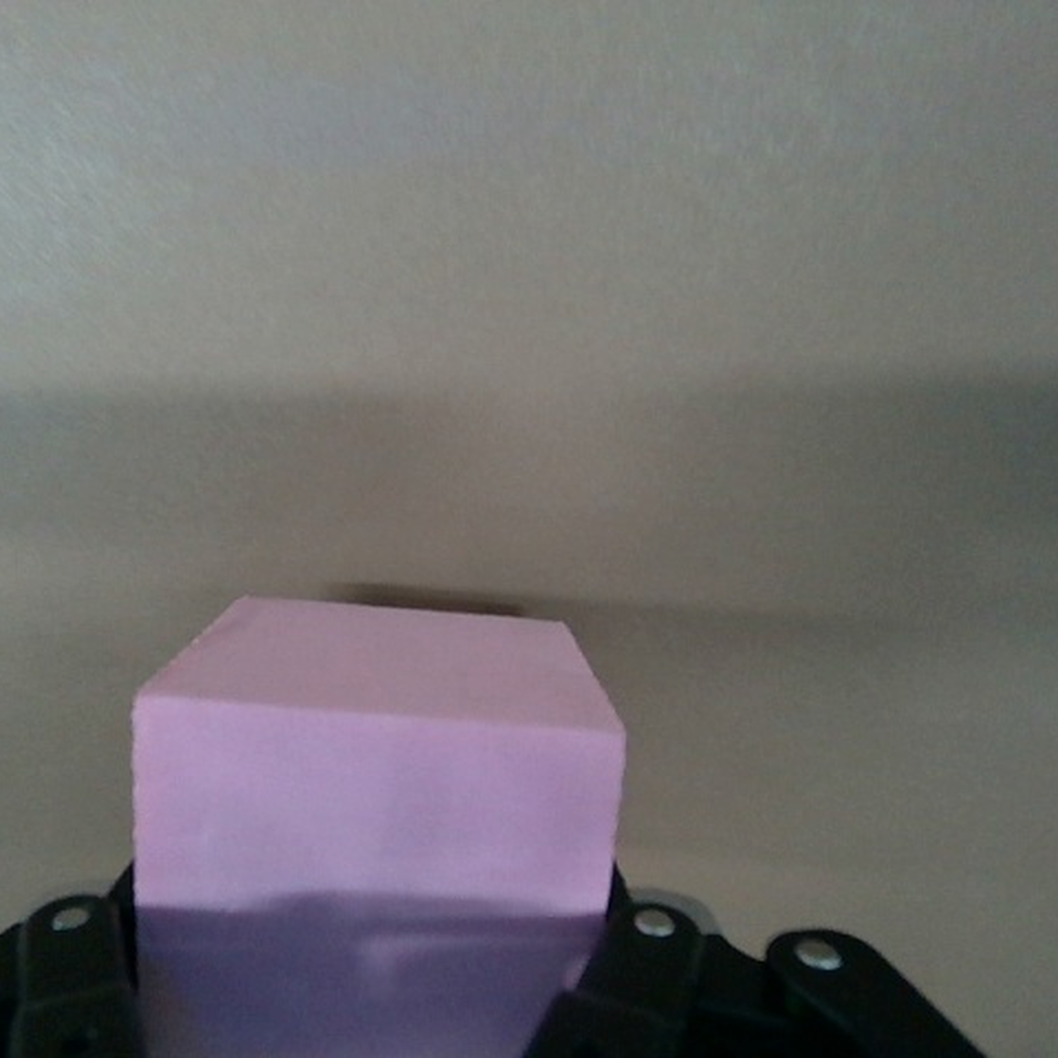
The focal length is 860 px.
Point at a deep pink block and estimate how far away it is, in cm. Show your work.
Location: (375, 792)
Edge pixels: (135, 828), (613, 828)
Apparent span = 613 - 135 = 478 px
Actual span: about 6.0 cm
Distance from the camera = focal length * actual span / apparent span = 860 * 6.0 / 478 = 10.8 cm
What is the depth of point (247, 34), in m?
0.156
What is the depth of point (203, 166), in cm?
16.3
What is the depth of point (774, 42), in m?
0.151
